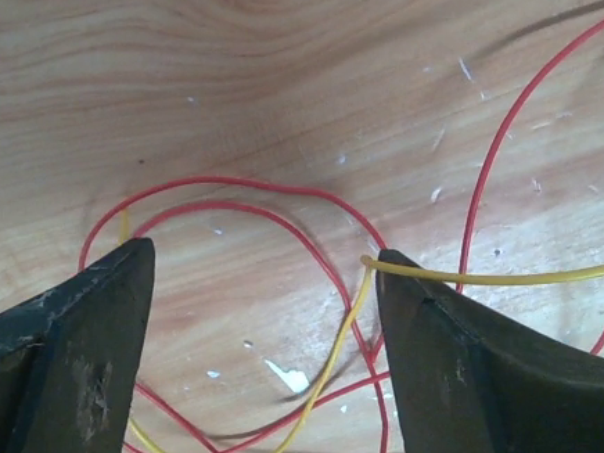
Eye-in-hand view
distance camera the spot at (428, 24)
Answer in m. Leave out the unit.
0.150

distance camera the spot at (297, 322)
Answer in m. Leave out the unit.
0.185

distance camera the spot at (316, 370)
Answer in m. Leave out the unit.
0.192

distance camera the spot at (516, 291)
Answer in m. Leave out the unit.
0.178

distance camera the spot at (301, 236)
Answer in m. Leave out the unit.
0.172

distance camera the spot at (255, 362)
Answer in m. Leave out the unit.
0.191

